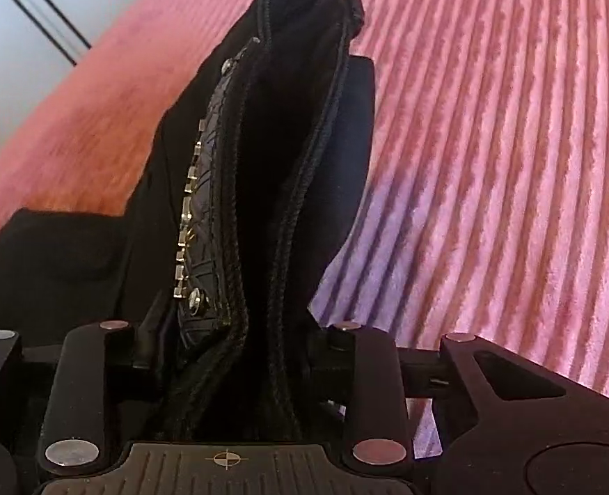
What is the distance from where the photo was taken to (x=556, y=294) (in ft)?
0.695

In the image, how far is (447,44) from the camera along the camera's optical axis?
1.041 feet

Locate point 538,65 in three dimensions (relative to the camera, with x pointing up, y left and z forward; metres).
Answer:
(0.102, -0.142, 0.275)

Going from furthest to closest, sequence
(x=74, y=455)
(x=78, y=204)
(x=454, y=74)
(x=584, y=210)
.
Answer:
(x=78, y=204)
(x=454, y=74)
(x=584, y=210)
(x=74, y=455)

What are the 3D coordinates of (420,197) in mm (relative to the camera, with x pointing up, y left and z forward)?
(25, -61, 269)

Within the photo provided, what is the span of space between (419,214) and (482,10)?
6.42 inches

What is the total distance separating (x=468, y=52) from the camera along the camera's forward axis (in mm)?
307

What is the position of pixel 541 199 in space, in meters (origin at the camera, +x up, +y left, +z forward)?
(0.020, -0.116, 0.237)

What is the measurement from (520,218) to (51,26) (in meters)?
1.523

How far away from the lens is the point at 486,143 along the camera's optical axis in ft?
0.879

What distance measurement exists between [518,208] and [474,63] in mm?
108

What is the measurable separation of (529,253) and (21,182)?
0.474 m

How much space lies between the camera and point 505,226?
0.787ft

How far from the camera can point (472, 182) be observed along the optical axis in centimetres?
25.9

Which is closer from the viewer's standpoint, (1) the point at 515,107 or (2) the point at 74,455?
(2) the point at 74,455

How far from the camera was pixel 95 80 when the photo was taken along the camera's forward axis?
530 millimetres

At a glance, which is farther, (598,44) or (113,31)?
(113,31)

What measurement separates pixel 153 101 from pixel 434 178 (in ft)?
0.924

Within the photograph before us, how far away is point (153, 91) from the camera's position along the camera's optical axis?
455 millimetres

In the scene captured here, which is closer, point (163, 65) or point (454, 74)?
point (454, 74)

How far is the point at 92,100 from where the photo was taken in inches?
19.82

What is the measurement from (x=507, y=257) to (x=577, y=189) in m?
0.050

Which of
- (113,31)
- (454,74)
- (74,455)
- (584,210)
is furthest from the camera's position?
(113,31)
